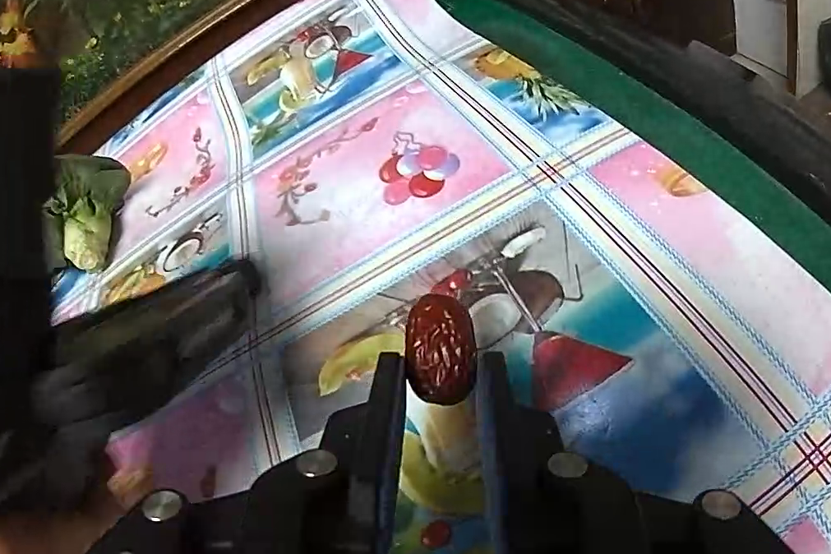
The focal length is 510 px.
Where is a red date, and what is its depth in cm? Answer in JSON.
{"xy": [440, 332], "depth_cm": 11.8}
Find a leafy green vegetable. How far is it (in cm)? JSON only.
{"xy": [88, 184], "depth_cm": 31.5}
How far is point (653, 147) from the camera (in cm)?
18.7
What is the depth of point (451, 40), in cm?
32.1
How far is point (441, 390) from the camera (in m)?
0.113
